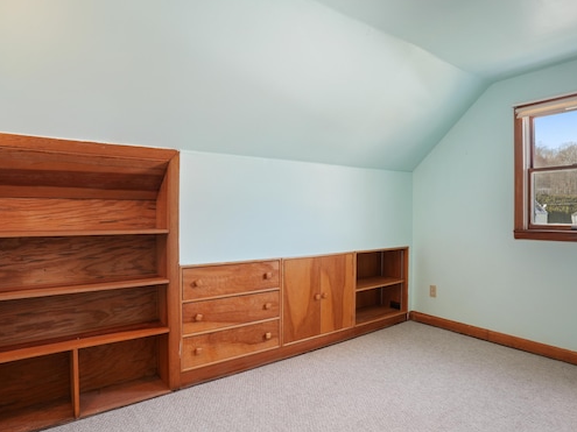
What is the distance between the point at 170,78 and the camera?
78.0 inches

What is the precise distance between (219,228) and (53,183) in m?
1.01

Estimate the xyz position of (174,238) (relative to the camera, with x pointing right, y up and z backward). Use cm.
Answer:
(-73, -14, -235)

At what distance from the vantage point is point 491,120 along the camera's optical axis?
3105mm

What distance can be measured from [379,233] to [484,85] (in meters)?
1.65

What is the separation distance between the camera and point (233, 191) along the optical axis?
8.58ft

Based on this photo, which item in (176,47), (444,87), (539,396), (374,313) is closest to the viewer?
(176,47)

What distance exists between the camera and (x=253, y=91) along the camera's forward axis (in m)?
2.23

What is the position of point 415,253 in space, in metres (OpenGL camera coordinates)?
(1.38, -0.40, -3.80)

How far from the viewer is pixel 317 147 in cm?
287

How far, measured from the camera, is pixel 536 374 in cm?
247

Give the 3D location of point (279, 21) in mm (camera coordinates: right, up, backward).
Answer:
(-46, 1040, -1894)

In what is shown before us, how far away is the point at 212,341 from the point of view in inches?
99.5

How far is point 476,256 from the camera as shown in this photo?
128 inches

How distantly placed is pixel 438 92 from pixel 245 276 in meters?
2.16

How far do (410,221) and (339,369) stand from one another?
1848 millimetres

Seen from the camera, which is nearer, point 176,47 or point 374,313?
point 176,47

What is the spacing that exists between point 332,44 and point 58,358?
2.53 meters

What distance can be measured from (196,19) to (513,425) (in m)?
2.68

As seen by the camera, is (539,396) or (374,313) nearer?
(539,396)

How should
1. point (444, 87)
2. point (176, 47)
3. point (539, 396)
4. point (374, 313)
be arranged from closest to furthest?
point (176, 47) → point (539, 396) → point (444, 87) → point (374, 313)

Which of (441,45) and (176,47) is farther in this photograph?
(441,45)

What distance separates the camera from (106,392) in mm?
2327
